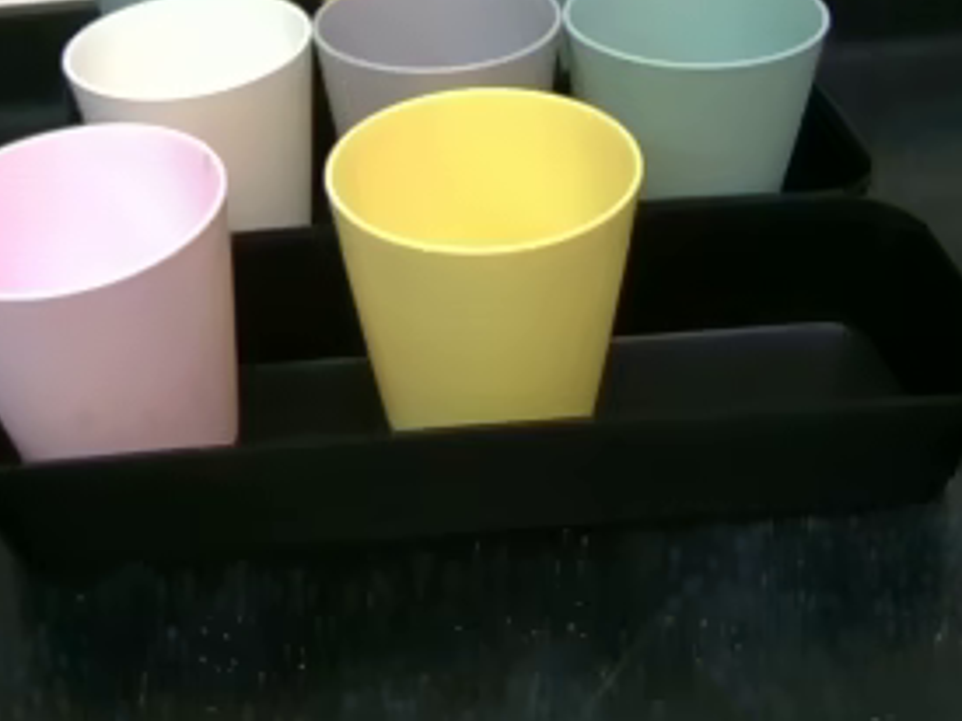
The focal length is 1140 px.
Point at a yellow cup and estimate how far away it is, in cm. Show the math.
Location: (481, 180)
Opposite edges: (478, 89), (503, 420)
Apparent size = sqrt((503 - 478)^2 + (420 - 89)^2) = 332 px
Physical size ≈ 8.9 cm
Depth = focal length * physical size / apparent size = 1140 * 8.9 / 332 = 30.6 cm
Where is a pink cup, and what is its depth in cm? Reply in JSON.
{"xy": [68, 232], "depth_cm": 31.8}
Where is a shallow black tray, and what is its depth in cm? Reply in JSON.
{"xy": [809, 355], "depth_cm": 34.5}
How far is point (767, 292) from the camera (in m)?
0.351
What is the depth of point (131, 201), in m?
0.320
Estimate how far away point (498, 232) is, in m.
0.321
